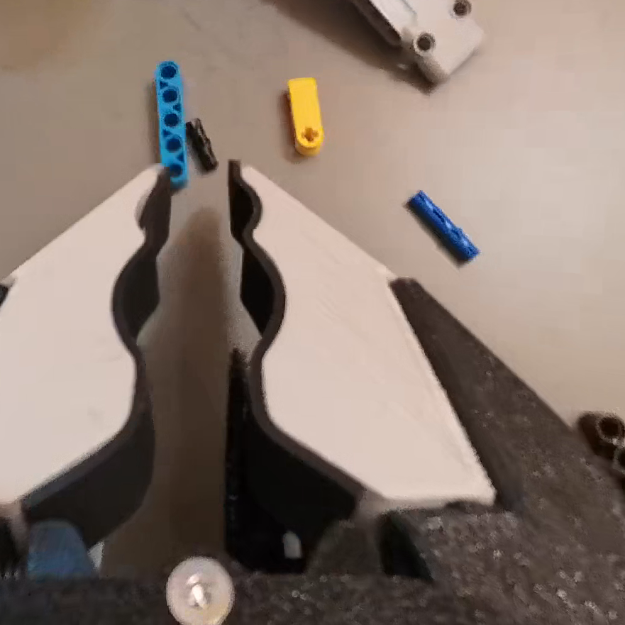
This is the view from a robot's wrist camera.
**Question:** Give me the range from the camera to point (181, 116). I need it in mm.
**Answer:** 160mm

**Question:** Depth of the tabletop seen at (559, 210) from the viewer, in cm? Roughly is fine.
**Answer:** 18cm

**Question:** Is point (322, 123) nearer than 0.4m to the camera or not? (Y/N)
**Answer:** Y

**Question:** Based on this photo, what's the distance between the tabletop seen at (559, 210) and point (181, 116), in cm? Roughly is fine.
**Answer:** 11cm

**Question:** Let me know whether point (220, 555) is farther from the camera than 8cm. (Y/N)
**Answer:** Y

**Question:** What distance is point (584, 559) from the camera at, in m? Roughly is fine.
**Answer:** 0.07m

